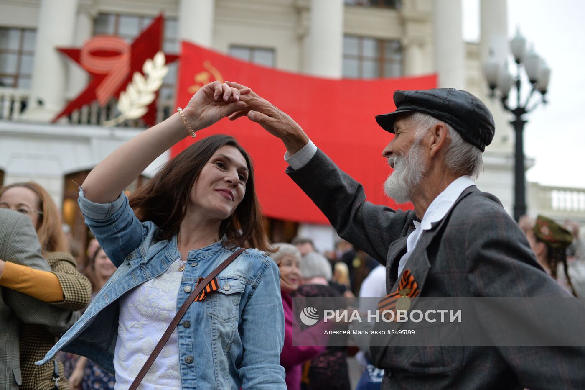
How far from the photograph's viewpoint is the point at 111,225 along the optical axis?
1945 mm

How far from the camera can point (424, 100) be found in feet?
6.09

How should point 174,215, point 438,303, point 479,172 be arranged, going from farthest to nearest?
point 174,215 > point 479,172 > point 438,303

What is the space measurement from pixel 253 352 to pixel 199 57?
449 inches

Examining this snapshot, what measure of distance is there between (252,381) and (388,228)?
0.77 metres

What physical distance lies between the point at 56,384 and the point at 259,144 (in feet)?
32.5

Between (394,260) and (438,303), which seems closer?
(438,303)

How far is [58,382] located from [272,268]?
1.47 metres

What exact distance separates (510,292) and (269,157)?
1094 centimetres

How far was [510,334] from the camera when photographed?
143 cm

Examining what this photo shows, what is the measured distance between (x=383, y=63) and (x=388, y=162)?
56.7 ft

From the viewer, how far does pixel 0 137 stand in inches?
518

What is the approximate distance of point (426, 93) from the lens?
72.9 inches

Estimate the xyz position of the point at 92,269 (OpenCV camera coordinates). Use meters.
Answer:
(-1.63, 0.61, 4.44)

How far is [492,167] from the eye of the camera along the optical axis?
48.7 ft

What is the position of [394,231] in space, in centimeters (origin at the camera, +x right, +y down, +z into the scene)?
(40, 14, 212)

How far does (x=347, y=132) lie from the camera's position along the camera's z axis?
42.3ft

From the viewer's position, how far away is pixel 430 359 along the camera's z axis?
155 centimetres

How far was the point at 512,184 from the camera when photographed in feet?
48.9

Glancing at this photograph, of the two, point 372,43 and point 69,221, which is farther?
point 372,43

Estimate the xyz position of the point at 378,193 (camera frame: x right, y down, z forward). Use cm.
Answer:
(194, -3, 1232)

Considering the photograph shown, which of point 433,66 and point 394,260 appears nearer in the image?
point 394,260

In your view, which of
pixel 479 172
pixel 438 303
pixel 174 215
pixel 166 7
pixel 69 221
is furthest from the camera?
pixel 166 7
